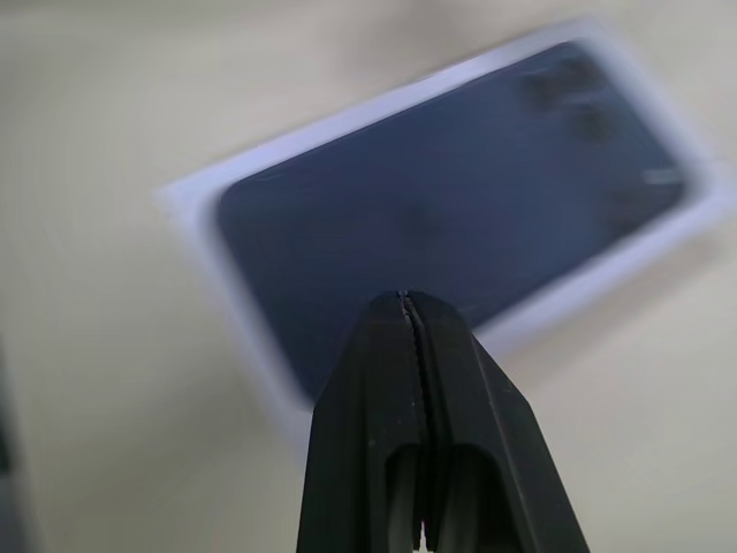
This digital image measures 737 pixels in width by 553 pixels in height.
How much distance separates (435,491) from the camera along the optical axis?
62mm

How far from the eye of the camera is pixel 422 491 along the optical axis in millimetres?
62

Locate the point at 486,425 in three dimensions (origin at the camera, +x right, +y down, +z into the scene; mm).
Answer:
(16, 20, 60)

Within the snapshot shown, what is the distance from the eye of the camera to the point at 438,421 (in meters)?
0.061

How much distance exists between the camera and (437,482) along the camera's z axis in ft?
0.202

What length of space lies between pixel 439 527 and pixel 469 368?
23 mm

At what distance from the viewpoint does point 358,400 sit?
0.065 metres

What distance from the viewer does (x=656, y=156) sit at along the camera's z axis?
159 mm

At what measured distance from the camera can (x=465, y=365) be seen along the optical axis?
0.068 metres

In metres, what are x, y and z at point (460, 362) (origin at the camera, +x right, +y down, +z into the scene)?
(0.015, 0.013, 0.069)

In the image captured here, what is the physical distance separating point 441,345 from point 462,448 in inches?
0.70

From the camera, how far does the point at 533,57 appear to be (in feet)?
0.553

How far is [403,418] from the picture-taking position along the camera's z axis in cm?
6.0

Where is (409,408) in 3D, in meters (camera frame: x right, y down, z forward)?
(0.006, 0.018, 0.062)
